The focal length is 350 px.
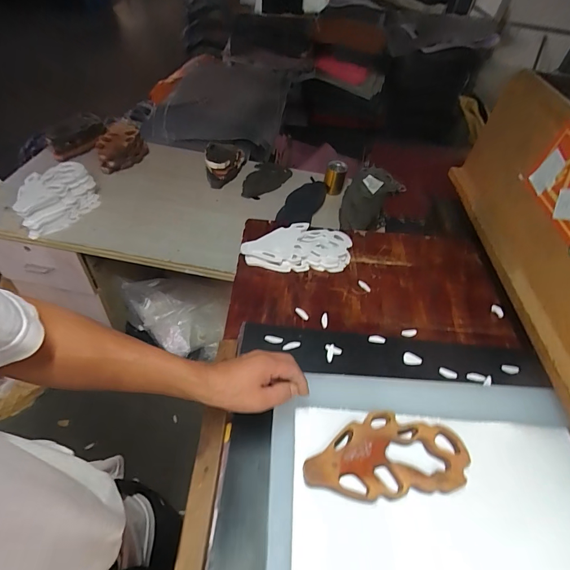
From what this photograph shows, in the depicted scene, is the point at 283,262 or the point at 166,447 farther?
the point at 166,447

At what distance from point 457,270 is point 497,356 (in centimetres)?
23.3

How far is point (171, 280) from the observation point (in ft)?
4.059

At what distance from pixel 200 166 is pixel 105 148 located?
12.02 inches

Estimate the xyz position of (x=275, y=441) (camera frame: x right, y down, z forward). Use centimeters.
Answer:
(-1.3, 22.2, 50.6)

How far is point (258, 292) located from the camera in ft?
2.406

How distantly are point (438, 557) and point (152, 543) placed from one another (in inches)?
16.78

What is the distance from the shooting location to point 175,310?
1.255m

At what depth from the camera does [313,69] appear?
2.375 meters

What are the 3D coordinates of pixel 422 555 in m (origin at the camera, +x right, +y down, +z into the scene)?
(0.212, 0.416, 0.546)

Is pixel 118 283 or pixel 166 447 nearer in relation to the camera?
pixel 118 283

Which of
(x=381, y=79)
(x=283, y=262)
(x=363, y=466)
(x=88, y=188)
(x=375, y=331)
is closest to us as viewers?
(x=363, y=466)

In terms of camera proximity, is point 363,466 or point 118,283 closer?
point 363,466

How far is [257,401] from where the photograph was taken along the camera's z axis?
0.443m

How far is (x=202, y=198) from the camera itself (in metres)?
1.156

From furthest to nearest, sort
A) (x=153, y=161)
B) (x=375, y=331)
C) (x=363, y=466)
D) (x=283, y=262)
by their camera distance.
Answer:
(x=153, y=161), (x=283, y=262), (x=375, y=331), (x=363, y=466)

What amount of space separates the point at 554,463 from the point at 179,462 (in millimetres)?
1218

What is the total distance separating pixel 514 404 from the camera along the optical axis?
56.7 cm

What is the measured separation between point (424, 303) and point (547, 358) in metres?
0.228

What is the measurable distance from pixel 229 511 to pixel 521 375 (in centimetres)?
54.7

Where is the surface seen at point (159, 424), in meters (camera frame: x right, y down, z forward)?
(-0.486, 0.540, 1.373)

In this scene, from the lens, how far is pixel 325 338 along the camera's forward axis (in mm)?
658

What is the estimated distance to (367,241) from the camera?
86.0 cm
